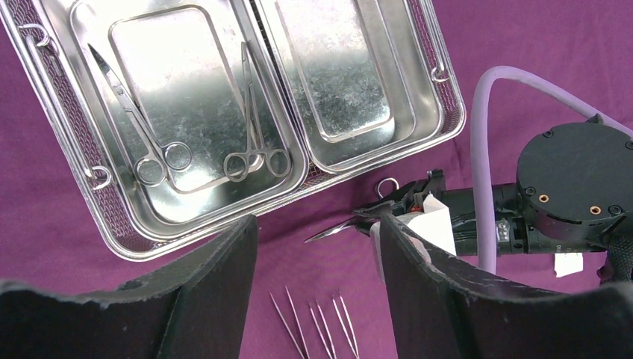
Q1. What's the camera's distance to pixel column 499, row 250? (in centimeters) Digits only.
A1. 24.3

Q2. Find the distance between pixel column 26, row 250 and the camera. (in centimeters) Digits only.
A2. 28.0

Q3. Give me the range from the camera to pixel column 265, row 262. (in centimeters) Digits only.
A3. 33.9

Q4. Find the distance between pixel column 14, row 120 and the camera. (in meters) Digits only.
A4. 0.280

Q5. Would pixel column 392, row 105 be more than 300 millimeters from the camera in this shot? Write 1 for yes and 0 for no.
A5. 1

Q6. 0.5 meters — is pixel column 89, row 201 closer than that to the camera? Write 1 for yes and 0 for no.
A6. 1

